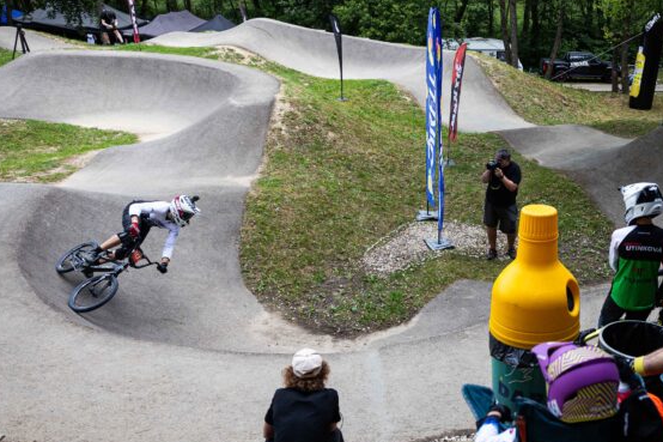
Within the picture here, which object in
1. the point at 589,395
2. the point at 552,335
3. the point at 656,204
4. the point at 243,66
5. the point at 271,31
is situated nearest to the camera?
the point at 589,395

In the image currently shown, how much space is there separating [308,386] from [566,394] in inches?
77.0

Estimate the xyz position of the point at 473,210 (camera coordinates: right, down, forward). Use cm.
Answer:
(313, -24, 1307)

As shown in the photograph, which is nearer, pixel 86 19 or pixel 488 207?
pixel 488 207

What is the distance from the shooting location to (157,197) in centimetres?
1220

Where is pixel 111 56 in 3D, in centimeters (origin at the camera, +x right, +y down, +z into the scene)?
(-835, -624, 2246)

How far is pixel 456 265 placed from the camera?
1053 centimetres

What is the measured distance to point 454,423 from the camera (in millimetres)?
5556

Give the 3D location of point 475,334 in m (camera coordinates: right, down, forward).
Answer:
(1.83, 1.45, 7.54)

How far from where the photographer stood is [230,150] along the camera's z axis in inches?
583

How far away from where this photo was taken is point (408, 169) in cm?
1535

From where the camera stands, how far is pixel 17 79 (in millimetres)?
21518

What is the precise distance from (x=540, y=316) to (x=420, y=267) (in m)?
7.78

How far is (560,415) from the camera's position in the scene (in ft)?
7.86

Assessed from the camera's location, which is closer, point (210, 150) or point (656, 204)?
point (656, 204)

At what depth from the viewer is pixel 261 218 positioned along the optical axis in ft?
39.4

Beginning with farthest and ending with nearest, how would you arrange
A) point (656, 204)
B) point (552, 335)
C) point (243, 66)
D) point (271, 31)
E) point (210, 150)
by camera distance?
point (271, 31) > point (243, 66) > point (210, 150) > point (656, 204) > point (552, 335)

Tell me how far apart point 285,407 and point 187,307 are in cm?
584

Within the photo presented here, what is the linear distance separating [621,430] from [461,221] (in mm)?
10293

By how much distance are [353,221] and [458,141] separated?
21.8 feet

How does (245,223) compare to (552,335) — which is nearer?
(552,335)

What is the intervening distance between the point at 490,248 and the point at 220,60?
54.8ft

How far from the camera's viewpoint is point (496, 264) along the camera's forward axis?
34.5 feet
